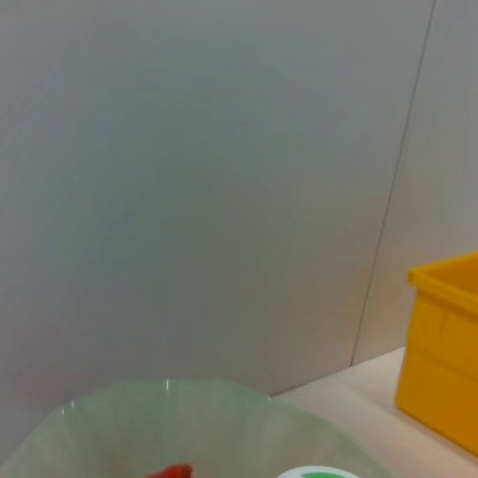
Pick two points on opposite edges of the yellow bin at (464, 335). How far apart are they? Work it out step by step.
Actual size ≈ 13.9 cm
Edge pixels: (454, 257), (454, 443)
Size in the image = 443 − 257 = 186 px
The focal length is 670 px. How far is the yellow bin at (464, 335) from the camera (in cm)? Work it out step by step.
Distance = focal length × actual size / size in the image = 670 × 13.9 / 186 = 50.1 cm
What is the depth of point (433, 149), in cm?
55.2
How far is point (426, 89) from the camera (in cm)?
51.7
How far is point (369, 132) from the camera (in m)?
0.492
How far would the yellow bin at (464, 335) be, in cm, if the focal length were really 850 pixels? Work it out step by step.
Distance = focal length × actual size / size in the image = 850 × 13.9 / 186 = 63.5 cm
